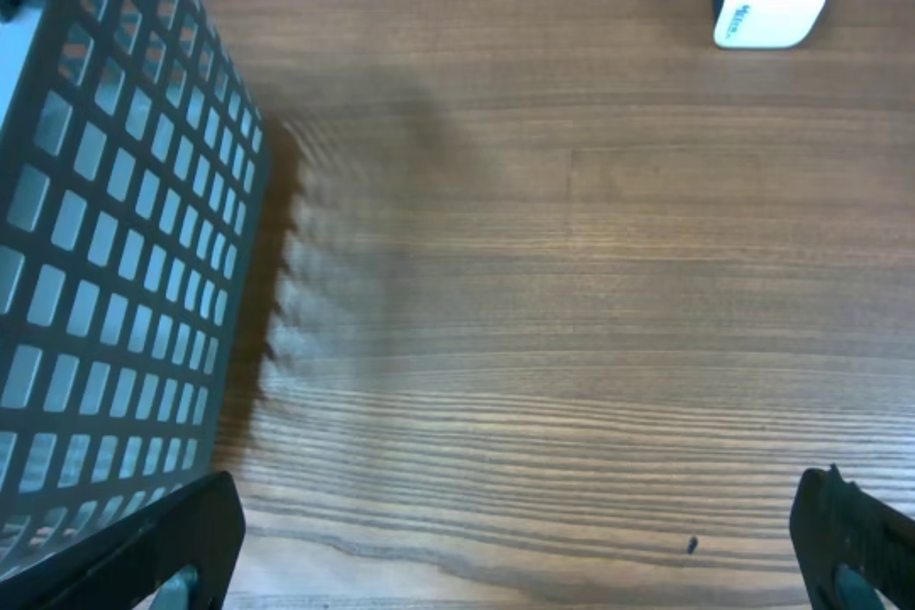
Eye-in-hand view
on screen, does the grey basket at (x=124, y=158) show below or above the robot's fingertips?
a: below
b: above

b

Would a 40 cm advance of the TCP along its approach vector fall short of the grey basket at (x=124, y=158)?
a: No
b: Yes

a

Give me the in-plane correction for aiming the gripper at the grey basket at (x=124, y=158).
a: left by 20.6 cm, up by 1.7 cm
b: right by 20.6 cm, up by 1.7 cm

a

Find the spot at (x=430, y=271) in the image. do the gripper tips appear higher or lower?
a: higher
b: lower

b

